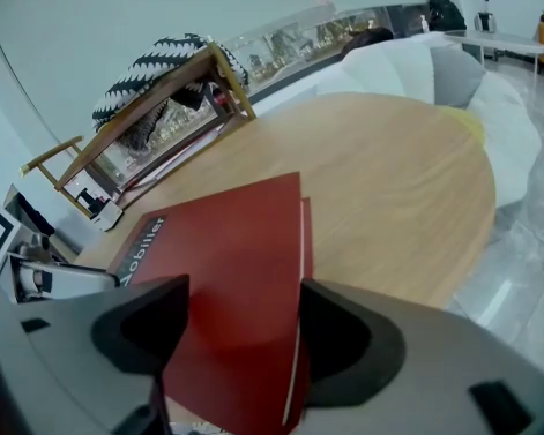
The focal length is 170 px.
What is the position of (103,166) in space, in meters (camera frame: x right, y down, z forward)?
(-1.129, -0.313, 0.811)

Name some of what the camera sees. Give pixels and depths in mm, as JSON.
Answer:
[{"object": "wooden rack", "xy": [138, 109], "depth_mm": 313}]

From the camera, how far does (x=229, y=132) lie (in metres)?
0.44

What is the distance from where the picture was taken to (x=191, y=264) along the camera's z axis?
11.1cm

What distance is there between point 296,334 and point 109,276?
0.572ft

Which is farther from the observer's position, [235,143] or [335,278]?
[235,143]

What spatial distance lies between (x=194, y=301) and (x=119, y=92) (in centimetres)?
46.3

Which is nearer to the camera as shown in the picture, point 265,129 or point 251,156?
point 251,156

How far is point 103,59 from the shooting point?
37.7 centimetres

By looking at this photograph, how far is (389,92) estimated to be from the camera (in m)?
0.57

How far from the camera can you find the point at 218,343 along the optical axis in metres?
0.08

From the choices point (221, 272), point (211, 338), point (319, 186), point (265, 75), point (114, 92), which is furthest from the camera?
point (265, 75)

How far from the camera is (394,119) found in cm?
19.7

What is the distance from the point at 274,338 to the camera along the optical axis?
0.238 ft

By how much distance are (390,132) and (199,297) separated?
26.3cm

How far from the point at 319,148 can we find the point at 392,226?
14.4cm

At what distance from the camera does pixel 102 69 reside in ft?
1.33

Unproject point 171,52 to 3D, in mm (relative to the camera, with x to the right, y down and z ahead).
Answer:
(-221, -379, 251)
